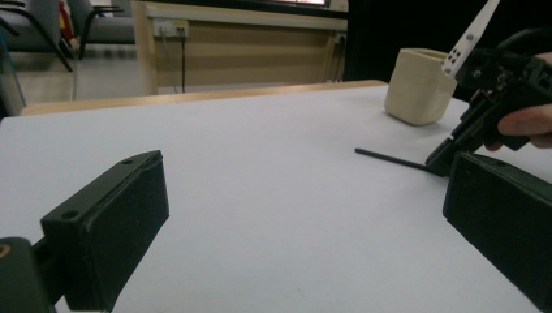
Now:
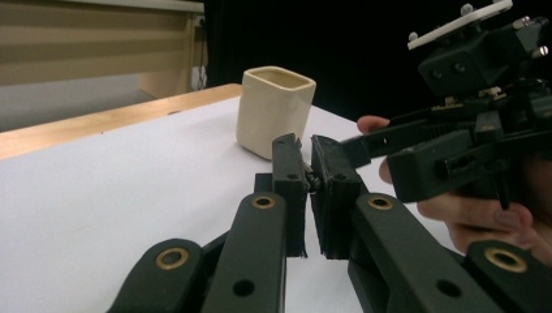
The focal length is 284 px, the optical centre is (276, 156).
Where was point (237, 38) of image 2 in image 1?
[375, 51]
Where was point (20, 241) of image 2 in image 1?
[254, 134]
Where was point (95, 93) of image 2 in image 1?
hidden
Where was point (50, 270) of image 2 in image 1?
[272, 148]
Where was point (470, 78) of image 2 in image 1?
out of view
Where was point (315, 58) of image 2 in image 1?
hidden
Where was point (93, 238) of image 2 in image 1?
[291, 140]
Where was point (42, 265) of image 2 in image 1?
[267, 145]
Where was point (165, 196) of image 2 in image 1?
[333, 131]
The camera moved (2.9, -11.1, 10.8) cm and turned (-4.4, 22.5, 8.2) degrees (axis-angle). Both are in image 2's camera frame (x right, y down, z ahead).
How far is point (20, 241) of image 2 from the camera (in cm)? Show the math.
Same point in image 1: (254, 134)
Lens distortion: small
Corrected for the turn = (254, 134) rotated by (4.4, -22.5, -8.2) degrees = (126, 120)
Parallax in y = 120 - 241 = -121 px
Pixels from centre = 120 - 156 = -36 px
Depth = (focal length × move down - pixels from centre × move ahead) / parallax = (284 × (-11.1) - (-36) × 10.8) / (-121) = (-3152.4 - (-388.8)) / (-121) = -2763.6 / (-121) = 22.8 cm
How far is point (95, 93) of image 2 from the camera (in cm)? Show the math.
Same point in image 1: hidden, so can't triangulate
Depth ≈ 202.5 cm
